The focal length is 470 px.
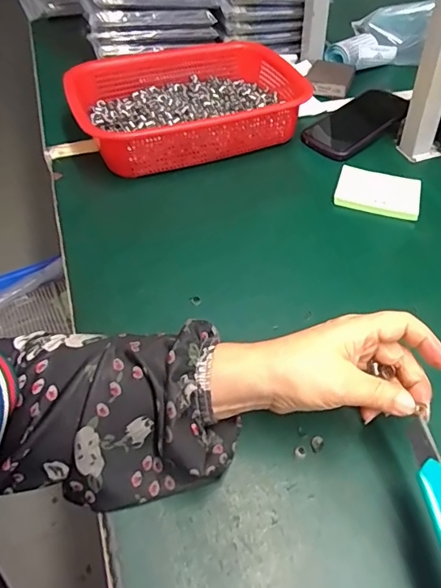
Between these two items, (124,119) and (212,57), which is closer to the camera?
(124,119)

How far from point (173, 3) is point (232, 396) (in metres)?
0.628

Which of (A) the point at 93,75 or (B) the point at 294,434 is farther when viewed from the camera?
(A) the point at 93,75

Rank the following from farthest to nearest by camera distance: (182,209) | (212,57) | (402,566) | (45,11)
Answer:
(45,11)
(212,57)
(182,209)
(402,566)

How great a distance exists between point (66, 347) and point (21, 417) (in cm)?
4.6

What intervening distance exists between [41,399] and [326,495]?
19.3cm

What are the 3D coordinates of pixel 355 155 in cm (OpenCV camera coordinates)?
(18.0, -18.8, 57.9)

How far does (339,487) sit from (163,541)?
0.375 ft

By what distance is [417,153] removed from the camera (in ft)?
1.870

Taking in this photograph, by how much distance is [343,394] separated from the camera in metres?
0.300

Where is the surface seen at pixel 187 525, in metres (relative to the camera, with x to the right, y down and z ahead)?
(-0.017, 0.137, 0.330)

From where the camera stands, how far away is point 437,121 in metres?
0.534

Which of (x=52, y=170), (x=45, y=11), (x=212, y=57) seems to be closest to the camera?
(x=52, y=170)

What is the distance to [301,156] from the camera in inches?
22.94

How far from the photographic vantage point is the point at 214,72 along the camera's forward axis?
2.201 ft

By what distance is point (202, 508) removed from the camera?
0.335 metres

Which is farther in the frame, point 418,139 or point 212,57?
point 212,57

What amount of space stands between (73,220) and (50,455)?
27.5 cm

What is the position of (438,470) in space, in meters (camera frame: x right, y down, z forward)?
(0.126, 0.096, 0.276)

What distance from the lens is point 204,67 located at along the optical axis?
0.665m

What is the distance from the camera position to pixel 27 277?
120.7 cm

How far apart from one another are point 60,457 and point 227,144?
0.376m

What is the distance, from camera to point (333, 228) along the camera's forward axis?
508 mm
